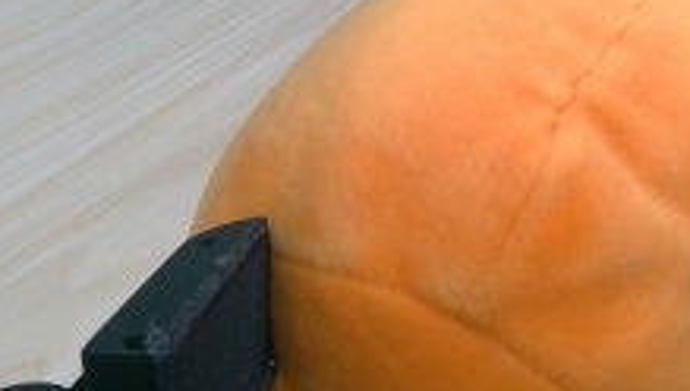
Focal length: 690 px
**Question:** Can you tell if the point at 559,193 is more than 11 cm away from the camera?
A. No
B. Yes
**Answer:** A.

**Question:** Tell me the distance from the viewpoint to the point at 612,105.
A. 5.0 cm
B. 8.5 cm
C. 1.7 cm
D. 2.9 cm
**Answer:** B.

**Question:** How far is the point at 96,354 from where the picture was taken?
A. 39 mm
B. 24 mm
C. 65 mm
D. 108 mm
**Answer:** C.

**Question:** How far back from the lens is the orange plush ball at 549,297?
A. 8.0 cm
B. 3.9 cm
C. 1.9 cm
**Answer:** A.

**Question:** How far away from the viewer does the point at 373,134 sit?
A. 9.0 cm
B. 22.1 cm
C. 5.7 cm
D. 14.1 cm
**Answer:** A.

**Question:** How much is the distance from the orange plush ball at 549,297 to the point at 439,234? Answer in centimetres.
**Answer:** 1.6 cm.

